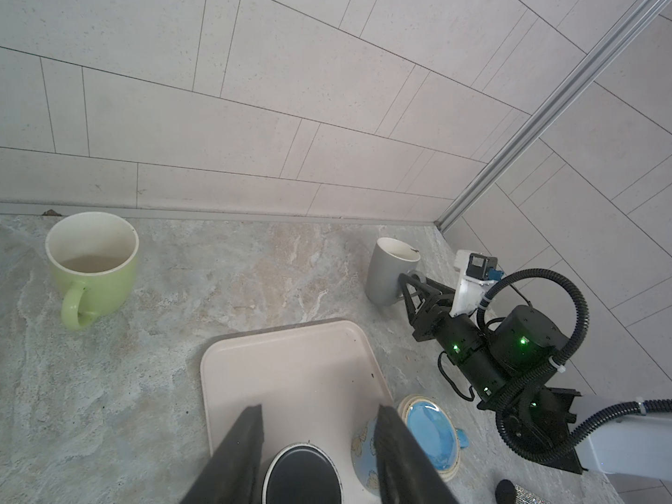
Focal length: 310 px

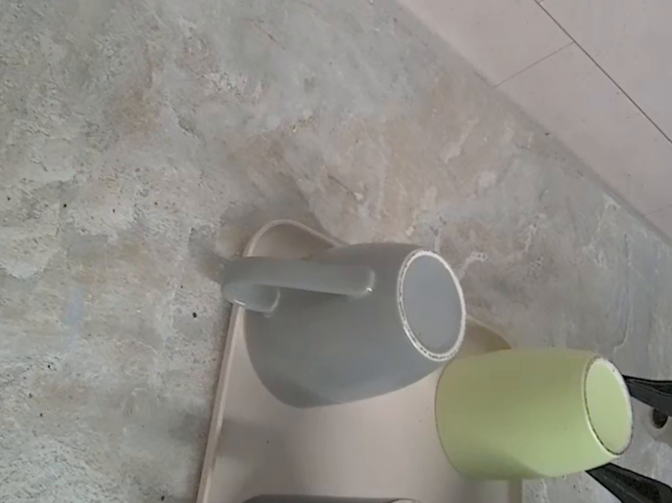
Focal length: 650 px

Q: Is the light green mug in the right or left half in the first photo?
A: left
